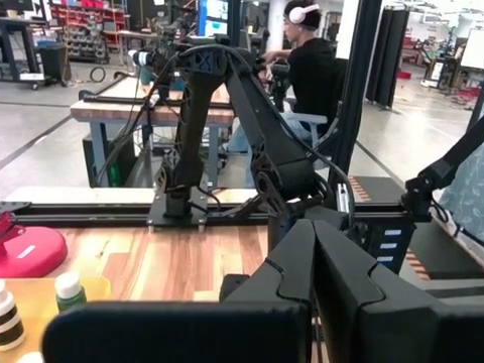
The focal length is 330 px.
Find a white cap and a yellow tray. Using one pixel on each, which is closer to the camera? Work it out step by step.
White cap: pixel (69, 280), depth ≈ 42.6 cm
Yellow tray: pixel (32, 290), depth ≈ 46.9 cm
Compare the depths: 42.6 < 46.9
Closer to the camera: white cap
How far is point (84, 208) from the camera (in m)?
0.734
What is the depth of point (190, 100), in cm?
56.4
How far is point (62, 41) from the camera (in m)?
4.867
